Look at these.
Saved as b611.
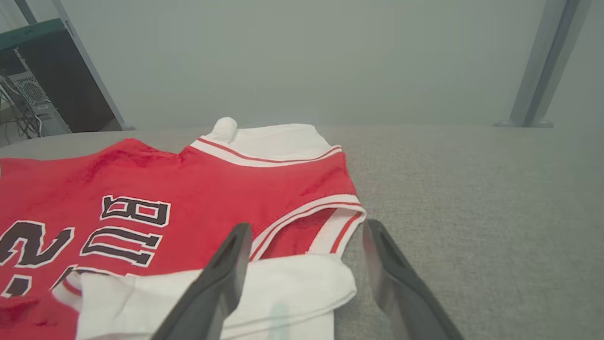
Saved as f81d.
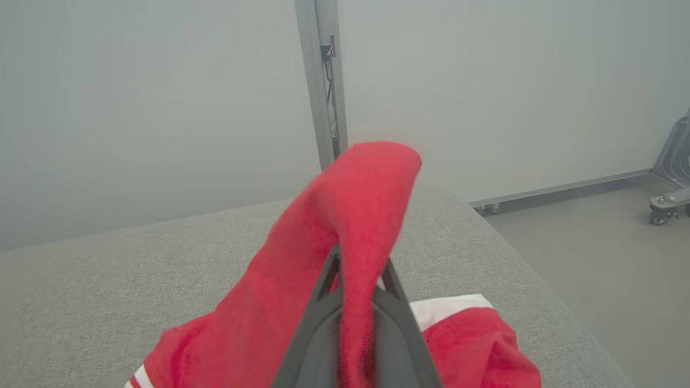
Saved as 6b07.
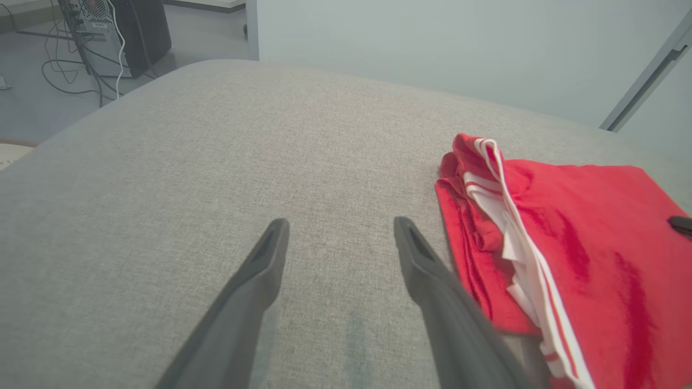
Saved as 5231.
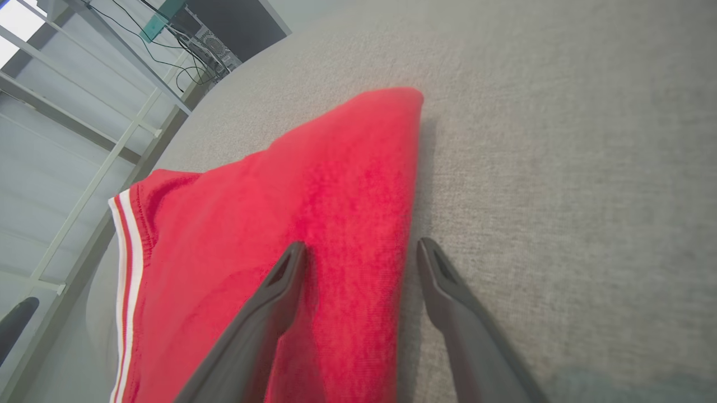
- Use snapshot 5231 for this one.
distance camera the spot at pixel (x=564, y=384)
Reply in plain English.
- The depth at the spot at pixel (x=564, y=384) is 0.067 m.
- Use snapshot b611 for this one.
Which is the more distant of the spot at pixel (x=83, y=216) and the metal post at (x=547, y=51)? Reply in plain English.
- Checking the spot at pixel (x=83, y=216) against the metal post at (x=547, y=51), the farther from the camera turns out to be the metal post at (x=547, y=51).
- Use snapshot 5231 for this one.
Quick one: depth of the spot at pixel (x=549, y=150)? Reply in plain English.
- The camera sees the spot at pixel (x=549, y=150) at a depth of 0.096 m.
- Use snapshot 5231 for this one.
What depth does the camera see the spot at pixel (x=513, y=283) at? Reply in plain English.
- The distance between the camera and the spot at pixel (x=513, y=283) comes out to 0.085 m.
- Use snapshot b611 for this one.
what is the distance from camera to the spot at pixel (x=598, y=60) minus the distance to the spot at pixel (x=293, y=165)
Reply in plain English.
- Subtracting the depth of the spot at pixel (x=293, y=165) from that of the spot at pixel (x=598, y=60) gives 0.214 m.
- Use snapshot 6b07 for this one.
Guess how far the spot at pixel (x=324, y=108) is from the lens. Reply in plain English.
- The distance between the camera and the spot at pixel (x=324, y=108) comes out to 0.297 m.
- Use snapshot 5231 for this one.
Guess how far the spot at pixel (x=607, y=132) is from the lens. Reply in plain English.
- The distance between the camera and the spot at pixel (x=607, y=132) comes out to 0.086 m.
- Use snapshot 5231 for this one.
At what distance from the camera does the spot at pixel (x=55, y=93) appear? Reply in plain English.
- The estimated depth of the spot at pixel (x=55, y=93) from the camera is 1.366 m.
